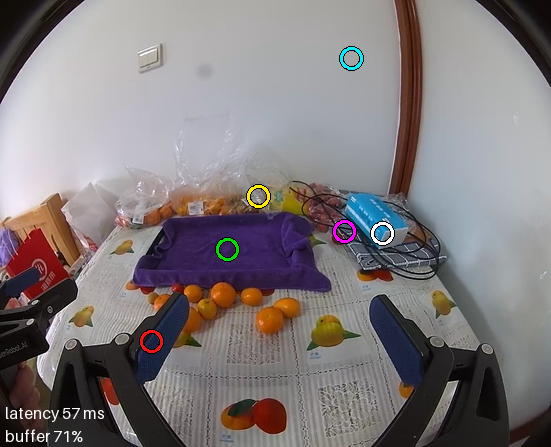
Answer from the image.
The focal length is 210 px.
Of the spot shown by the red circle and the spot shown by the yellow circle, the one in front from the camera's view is the spot shown by the red circle.
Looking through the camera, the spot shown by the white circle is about 417 millimeters away.
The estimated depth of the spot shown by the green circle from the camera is 464 millimeters.
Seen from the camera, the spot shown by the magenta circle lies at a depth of 492 millimeters.
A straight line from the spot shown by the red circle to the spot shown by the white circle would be 444 millimeters long.
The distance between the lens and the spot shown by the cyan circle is 439 millimeters.
